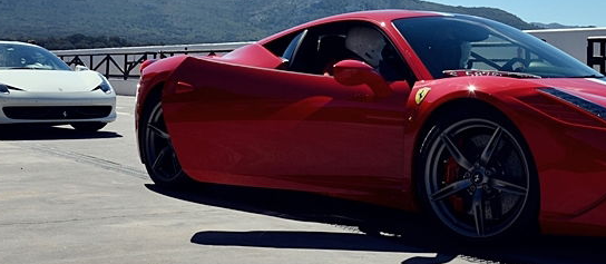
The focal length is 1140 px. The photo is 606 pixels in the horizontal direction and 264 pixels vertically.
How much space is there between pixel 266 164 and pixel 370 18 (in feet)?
3.13

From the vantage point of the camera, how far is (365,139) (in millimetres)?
5491

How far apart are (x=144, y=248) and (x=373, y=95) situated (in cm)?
131

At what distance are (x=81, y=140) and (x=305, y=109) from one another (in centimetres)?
602

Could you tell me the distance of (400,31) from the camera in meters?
5.77

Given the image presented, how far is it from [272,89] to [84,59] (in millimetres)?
32973

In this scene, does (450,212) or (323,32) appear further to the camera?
(323,32)

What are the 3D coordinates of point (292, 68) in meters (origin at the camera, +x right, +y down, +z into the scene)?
(-0.06, -0.35, 6.27)

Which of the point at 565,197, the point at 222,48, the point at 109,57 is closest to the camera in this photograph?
the point at 565,197

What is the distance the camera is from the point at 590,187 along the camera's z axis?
4504 millimetres

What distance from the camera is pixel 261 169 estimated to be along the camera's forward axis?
242 inches

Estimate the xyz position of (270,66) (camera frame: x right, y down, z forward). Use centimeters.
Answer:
(-18, -37, 638)

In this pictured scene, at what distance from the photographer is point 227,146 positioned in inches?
250

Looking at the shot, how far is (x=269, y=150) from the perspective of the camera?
6073mm

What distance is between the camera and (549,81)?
510 centimetres

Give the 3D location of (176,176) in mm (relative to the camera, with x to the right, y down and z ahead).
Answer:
(-786, 278, 7188)

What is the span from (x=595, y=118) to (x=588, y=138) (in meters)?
0.11

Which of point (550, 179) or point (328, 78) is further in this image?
point (328, 78)

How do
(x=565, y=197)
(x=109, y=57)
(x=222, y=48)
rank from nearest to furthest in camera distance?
1. (x=565, y=197)
2. (x=222, y=48)
3. (x=109, y=57)

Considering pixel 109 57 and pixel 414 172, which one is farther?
pixel 109 57

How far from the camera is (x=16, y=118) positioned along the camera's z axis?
12142 millimetres

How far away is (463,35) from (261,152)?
1249mm

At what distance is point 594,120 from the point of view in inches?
181
